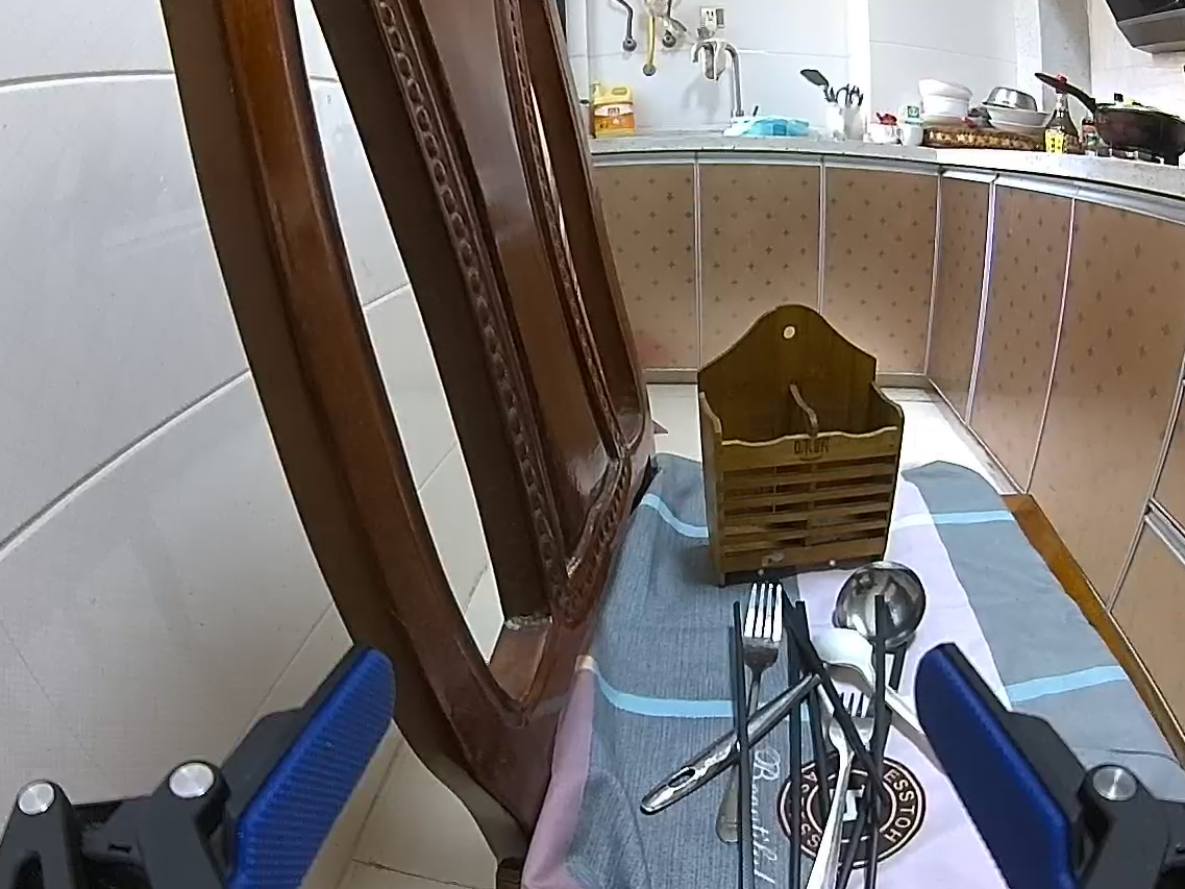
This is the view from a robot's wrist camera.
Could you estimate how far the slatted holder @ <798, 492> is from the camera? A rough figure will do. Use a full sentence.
From the lens, the slatted holder @ <798, 492> is about 17 inches away.
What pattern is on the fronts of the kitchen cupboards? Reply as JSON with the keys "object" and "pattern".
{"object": "cupboard fronts", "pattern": "small scattered star-like motifs"}
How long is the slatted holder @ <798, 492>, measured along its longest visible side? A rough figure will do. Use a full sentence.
The actual length of the slatted holder @ <798, 492> is close to 8 inches.
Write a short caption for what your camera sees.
Cutlery and a wooden caddy in a kitchen
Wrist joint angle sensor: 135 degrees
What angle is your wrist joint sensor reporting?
My wrist joint sensor reads 135 degrees.
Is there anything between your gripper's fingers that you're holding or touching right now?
No, nothing
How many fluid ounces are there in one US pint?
16 US fluid ounces
